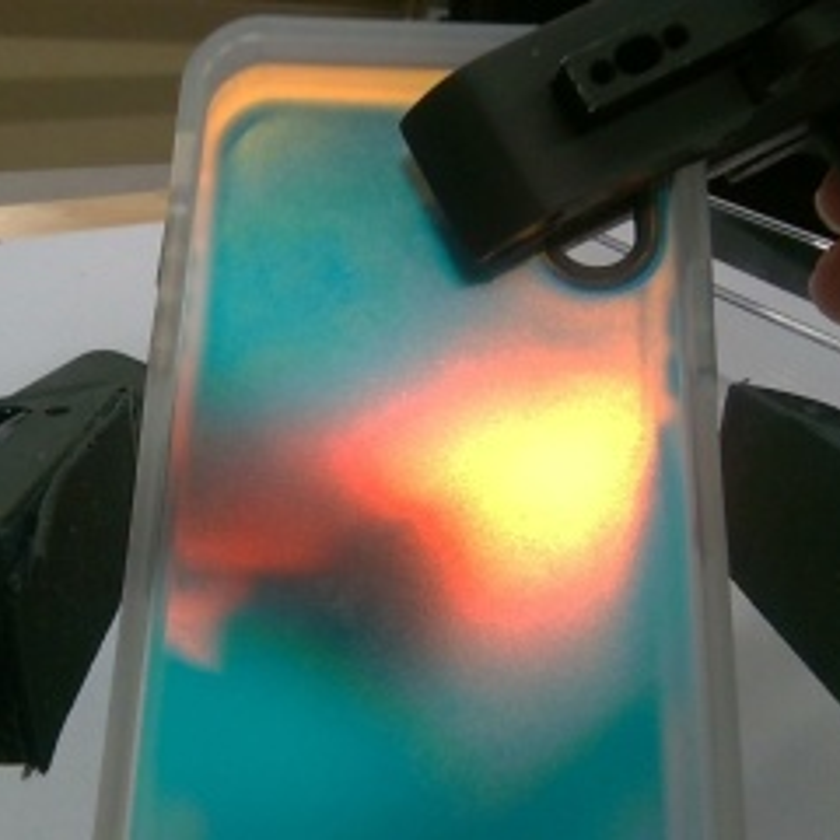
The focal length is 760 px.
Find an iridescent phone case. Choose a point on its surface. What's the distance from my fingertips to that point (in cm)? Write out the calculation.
Where the fingertips would meet: at (414, 434), depth ~ 11.2 cm
Iridescent phone case: at (425, 617), depth ~ 8.3 cm
Forward = object depth - fingertip depth = 8.3 - 11.2 = -2.9 cm
Right of the fingertips ~ -0.1 cm
Down from the fingertips ~ 2.0 cm
Distance = sqrt(forward**2 + right**2 + down**2) = sqrt((-2.9)**2 + (-0.1)**2 + 2.0**2) = 3.5 cm
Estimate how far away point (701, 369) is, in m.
0.09
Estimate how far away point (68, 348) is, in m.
0.31
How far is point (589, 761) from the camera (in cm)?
7.9
